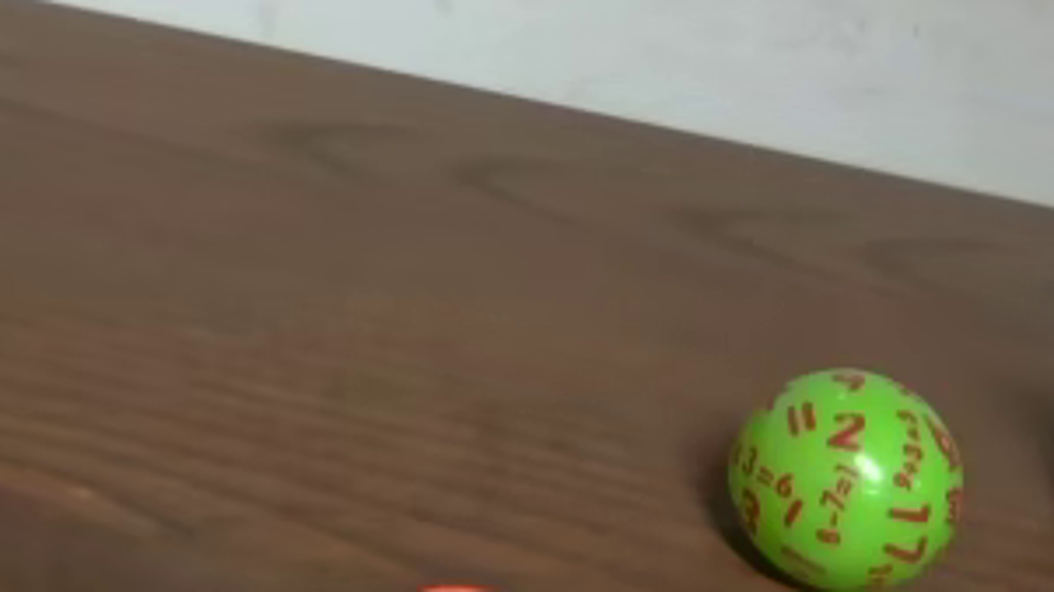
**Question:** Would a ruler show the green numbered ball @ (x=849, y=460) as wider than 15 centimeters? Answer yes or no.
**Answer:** No

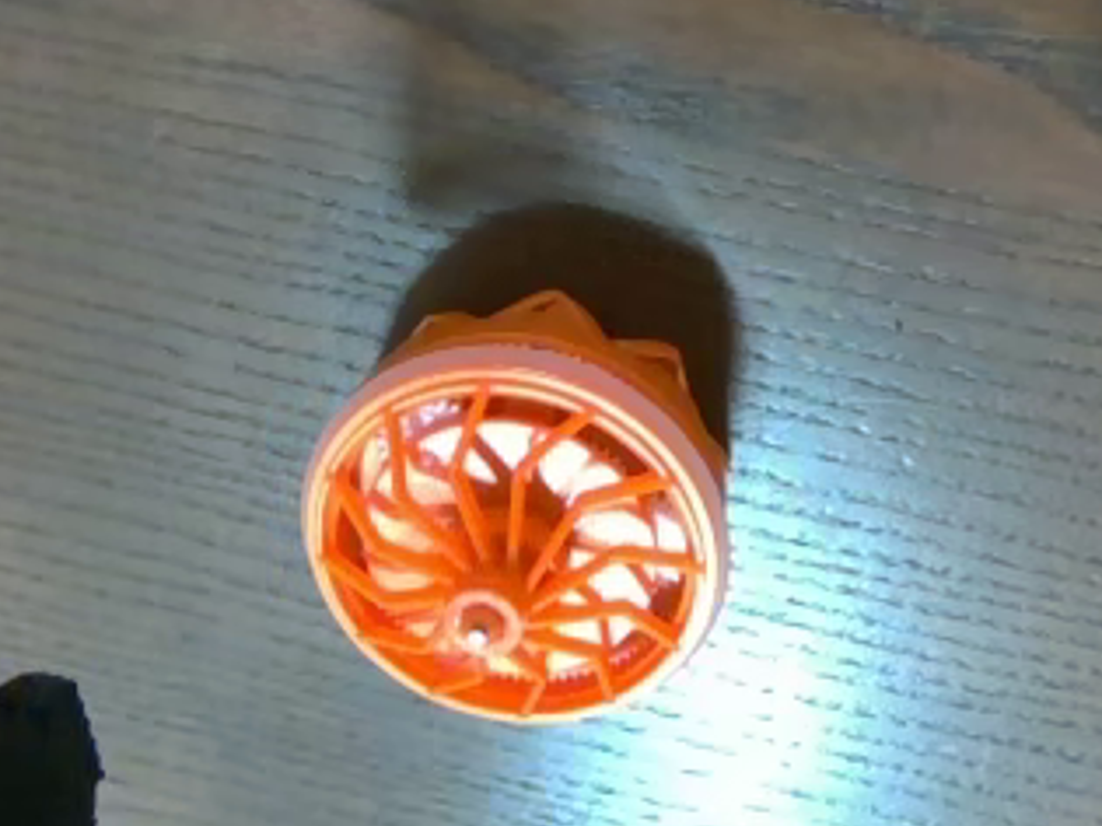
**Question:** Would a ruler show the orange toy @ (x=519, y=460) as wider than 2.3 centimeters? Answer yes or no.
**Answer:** Yes

